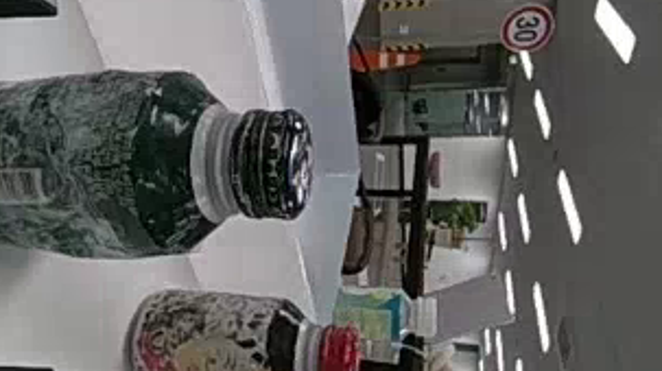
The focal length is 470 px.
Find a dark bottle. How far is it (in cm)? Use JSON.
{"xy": [97, 166], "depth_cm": 14.7}
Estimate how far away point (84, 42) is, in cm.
24.7
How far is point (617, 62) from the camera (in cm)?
467.3
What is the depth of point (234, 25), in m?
0.23
